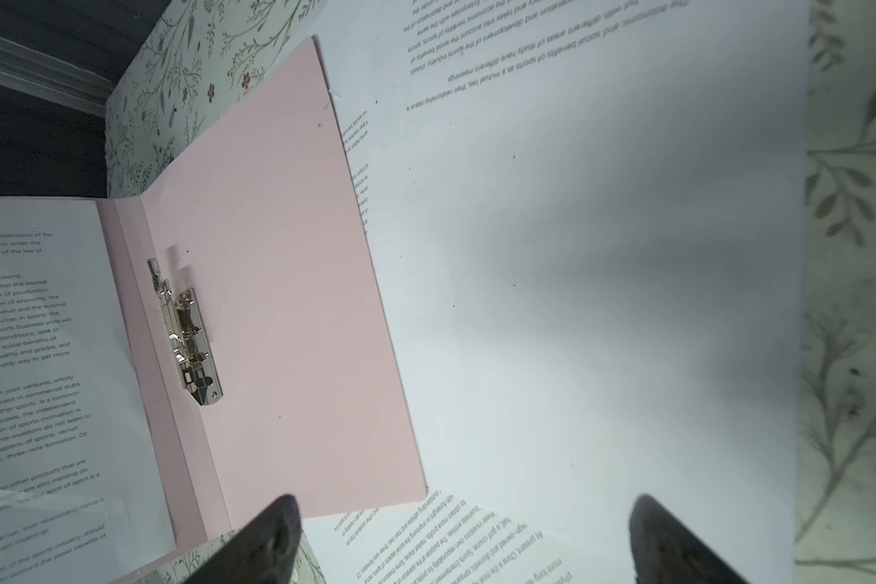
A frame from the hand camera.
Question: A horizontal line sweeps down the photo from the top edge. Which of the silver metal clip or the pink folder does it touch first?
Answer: the pink folder

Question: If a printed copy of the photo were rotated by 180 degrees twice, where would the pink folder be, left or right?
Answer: left

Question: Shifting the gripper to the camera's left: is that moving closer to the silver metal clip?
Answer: yes

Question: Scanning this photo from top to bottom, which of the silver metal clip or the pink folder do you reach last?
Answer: the silver metal clip

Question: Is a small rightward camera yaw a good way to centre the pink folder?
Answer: no

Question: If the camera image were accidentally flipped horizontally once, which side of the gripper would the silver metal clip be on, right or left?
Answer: right

